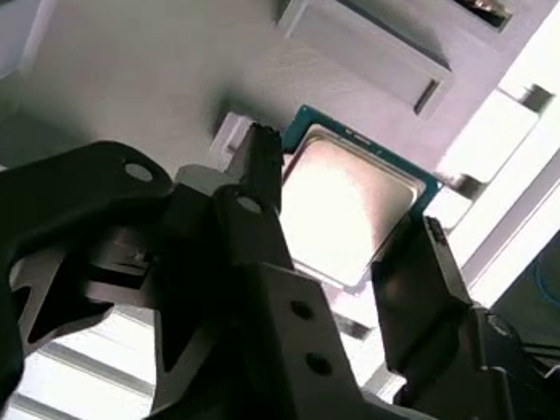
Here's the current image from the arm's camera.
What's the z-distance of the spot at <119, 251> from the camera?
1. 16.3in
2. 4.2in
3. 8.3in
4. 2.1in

2

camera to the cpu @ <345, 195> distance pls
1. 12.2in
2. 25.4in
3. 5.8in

3

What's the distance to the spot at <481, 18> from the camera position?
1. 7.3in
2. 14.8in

1

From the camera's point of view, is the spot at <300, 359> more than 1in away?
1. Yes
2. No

1

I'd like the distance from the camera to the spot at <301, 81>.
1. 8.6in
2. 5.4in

1

